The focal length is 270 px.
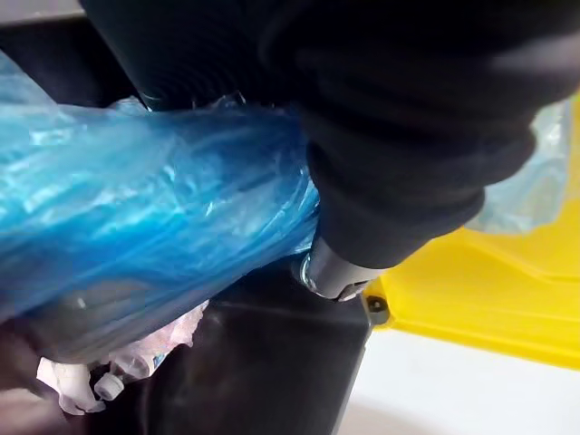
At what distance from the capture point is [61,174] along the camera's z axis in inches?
2.89

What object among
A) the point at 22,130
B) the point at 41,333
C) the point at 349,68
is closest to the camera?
the point at 349,68

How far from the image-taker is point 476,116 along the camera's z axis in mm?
47

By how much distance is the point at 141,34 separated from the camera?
6.3 cm

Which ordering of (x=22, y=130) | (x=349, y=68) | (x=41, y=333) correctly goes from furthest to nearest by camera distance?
(x=41, y=333) → (x=22, y=130) → (x=349, y=68)

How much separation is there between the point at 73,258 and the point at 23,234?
1.3cm

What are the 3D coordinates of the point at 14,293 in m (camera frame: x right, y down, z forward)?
(-0.085, 0.020, 0.081)

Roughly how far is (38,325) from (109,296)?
0.105ft

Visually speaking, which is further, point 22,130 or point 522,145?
point 22,130

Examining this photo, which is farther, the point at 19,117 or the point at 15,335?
the point at 15,335

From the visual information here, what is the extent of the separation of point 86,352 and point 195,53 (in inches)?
4.41

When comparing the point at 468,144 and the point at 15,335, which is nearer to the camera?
the point at 468,144

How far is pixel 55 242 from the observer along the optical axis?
7.6 cm

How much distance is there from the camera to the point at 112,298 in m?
0.089

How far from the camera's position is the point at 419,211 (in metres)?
0.070

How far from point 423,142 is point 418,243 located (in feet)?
0.126

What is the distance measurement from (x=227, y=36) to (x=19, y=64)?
0.086m

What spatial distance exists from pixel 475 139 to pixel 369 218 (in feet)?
0.103

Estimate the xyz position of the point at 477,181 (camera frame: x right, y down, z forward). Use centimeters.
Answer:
(3.9, -1.0, 6.0)

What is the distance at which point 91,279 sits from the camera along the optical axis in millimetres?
83

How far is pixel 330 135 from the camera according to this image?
0.061 meters

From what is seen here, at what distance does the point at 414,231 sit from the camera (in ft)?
0.250

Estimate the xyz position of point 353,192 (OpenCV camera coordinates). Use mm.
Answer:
(14, -8, 70)
